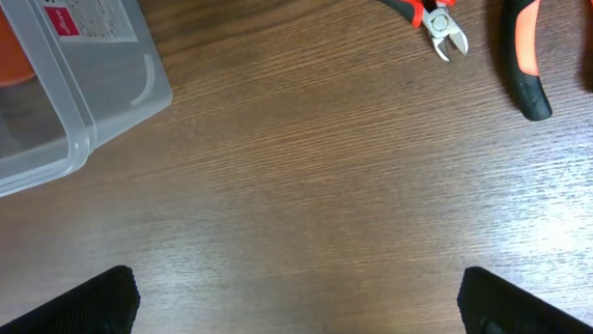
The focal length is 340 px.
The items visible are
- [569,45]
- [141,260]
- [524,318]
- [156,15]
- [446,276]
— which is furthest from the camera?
[141,260]

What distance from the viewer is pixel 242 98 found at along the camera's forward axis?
0.225 metres

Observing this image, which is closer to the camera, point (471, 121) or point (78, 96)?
point (78, 96)

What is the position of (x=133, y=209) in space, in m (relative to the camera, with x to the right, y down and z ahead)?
(-0.137, 0.035, 0.281)

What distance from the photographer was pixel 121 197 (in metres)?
0.279

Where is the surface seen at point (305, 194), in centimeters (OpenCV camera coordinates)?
(0.6, 2.0, 24.4)

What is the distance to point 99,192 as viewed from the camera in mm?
282

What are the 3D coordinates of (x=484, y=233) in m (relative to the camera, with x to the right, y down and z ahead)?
(0.129, 0.046, 0.229)

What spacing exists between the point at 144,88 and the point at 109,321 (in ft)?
0.445

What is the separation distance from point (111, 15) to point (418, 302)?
0.917 feet

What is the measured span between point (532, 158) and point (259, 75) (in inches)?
6.97

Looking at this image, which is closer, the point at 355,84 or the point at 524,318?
the point at 524,318

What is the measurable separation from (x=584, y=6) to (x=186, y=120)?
24.2 cm

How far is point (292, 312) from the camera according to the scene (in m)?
0.291

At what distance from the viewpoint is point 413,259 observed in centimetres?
24.8

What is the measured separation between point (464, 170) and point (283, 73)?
0.432 ft

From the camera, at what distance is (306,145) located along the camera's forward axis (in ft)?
0.752

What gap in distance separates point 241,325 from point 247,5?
267 millimetres

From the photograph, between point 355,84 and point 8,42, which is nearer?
point 355,84

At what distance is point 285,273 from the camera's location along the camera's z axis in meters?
0.276

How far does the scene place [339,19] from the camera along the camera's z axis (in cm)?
19.5

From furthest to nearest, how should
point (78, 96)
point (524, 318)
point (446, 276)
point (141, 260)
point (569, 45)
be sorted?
1. point (141, 260)
2. point (446, 276)
3. point (569, 45)
4. point (78, 96)
5. point (524, 318)

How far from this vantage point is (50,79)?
0.125m
